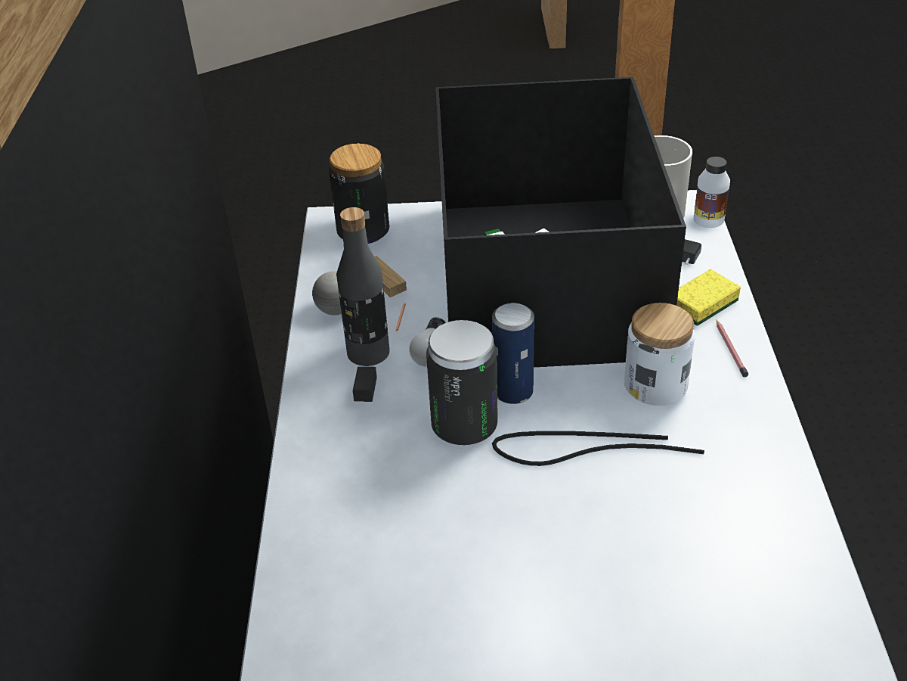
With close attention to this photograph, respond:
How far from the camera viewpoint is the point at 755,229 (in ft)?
10.535

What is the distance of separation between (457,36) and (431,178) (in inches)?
40.84

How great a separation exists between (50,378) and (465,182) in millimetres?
887

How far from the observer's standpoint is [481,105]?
5.463 ft

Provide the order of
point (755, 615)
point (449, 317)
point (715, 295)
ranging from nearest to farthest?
point (755, 615) < point (449, 317) < point (715, 295)

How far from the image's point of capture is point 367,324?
4.771ft

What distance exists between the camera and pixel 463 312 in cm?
141.8

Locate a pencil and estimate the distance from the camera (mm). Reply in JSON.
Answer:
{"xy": [732, 349], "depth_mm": 1485}

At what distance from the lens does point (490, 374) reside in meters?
1.316

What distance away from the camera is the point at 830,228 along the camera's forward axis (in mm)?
3200

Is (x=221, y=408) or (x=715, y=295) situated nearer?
(x=715, y=295)

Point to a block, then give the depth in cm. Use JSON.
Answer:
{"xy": [364, 384], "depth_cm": 144.1}

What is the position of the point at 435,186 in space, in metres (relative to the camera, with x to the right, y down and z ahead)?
(-0.056, -0.489, 3.456)

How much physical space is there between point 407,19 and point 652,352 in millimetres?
3362

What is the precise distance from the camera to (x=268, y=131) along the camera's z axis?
12.355ft

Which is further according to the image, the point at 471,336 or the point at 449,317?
the point at 449,317

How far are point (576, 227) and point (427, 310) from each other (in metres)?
0.305

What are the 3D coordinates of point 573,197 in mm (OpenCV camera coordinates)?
(196, -233, 1780)

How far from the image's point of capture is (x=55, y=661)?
0.998 m
